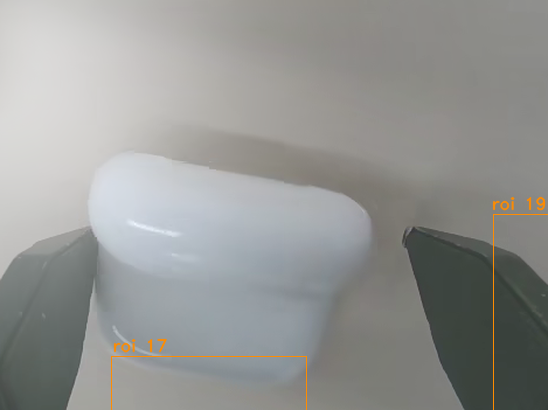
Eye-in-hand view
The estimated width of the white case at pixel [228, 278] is 5 cm.
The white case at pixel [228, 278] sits 8 cm from the camera.
